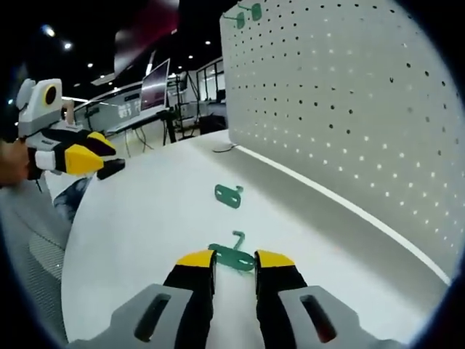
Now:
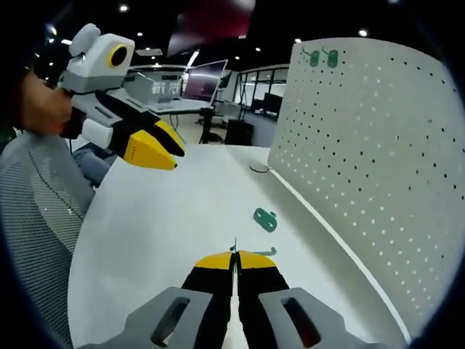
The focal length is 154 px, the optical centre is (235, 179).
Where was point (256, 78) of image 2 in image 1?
[215, 71]
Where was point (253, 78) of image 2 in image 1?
[212, 71]
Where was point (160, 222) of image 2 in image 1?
[123, 230]
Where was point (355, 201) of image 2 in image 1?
[331, 143]
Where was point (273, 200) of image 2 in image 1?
[241, 174]
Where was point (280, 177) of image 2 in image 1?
[248, 151]
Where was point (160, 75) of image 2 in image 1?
[122, 98]
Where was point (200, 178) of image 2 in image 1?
[161, 177]
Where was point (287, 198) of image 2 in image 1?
[256, 168]
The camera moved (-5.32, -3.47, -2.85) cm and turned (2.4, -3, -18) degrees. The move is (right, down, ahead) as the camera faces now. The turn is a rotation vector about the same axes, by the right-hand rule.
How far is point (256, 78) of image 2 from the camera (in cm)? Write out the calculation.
Same point in image 1: (215, 71)
Lens distortion: too large to triangulate
Depth ~ 458.2 cm
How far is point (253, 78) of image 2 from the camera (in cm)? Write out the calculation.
Same point in image 1: (212, 71)
Lens distortion: too large to triangulate
Depth ~ 467.6 cm
